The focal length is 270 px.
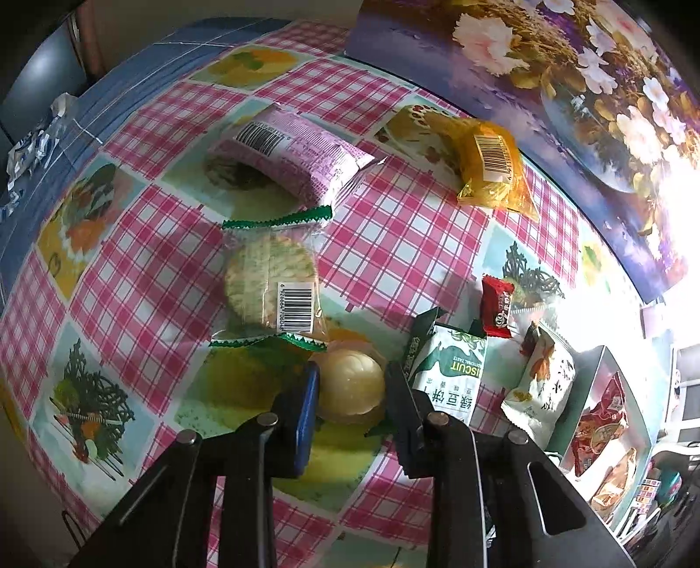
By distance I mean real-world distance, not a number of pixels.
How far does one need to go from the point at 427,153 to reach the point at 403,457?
220 mm

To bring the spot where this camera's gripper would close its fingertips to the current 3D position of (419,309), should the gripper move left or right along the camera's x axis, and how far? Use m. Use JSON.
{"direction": "right", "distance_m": 0.044}

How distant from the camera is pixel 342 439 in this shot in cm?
13.6

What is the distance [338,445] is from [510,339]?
0.451ft

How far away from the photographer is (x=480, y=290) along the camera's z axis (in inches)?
6.80

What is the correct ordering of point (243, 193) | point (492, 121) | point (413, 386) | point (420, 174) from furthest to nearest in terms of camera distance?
point (492, 121)
point (420, 174)
point (243, 193)
point (413, 386)

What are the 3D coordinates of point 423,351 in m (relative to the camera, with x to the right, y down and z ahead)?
(0.037, 0.026, 0.130)

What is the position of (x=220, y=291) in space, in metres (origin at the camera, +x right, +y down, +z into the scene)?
(-0.075, -0.005, 0.145)

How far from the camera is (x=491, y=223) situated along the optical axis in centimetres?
18.9

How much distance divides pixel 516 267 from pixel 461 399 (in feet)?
0.405

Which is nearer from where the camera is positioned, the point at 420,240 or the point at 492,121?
the point at 420,240

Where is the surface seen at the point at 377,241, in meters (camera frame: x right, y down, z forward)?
(0.018, -0.038, 0.169)

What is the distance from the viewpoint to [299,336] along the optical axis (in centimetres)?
12.9

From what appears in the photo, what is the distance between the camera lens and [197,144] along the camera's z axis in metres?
0.168

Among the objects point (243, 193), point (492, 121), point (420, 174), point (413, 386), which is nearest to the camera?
point (413, 386)

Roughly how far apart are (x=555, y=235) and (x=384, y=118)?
0.202m

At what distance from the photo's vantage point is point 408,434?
7.4 centimetres

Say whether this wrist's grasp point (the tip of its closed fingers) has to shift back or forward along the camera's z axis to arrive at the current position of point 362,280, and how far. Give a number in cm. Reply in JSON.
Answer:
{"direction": "forward", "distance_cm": 3.0}

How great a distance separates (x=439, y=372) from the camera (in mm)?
127

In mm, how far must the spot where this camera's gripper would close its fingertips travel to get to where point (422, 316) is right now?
54

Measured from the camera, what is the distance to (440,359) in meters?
0.129

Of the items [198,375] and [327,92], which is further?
[327,92]

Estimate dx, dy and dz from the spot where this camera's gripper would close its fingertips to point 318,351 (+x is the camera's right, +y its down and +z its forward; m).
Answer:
(-0.015, -0.010, 0.000)

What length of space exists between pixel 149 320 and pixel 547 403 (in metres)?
0.271

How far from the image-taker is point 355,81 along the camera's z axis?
0.704ft

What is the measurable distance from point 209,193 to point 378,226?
0.395 feet
